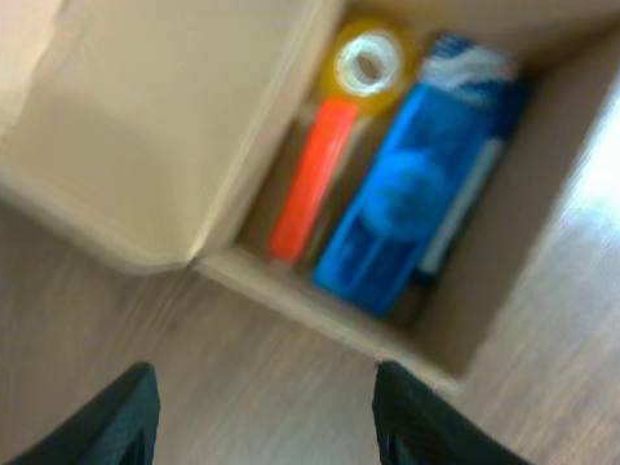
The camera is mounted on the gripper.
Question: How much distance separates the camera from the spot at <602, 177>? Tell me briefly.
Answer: Along the camera's viewing axis, the spot at <602, 177> is 29.3cm out.

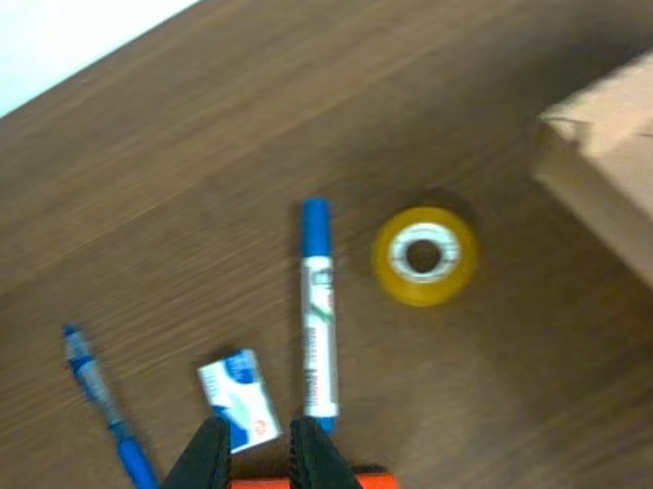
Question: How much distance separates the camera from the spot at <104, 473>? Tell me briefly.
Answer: Along the camera's viewing axis, the spot at <104, 473> is 30.5cm out.

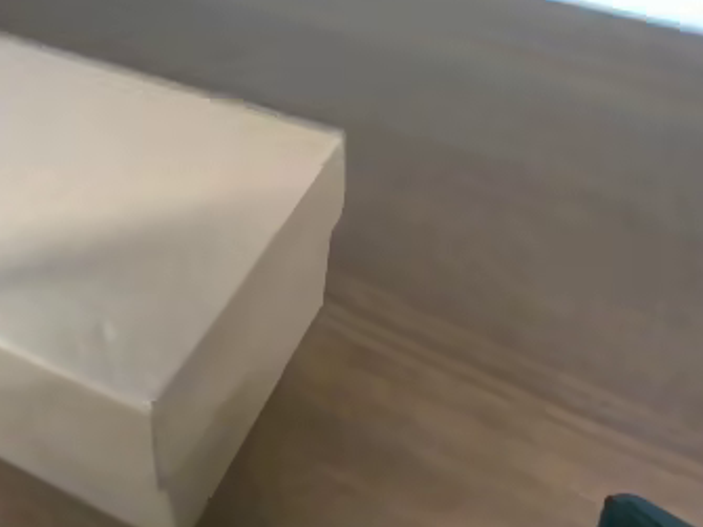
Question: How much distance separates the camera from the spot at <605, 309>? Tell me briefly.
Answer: Along the camera's viewing axis, the spot at <605, 309> is 35.4cm out.

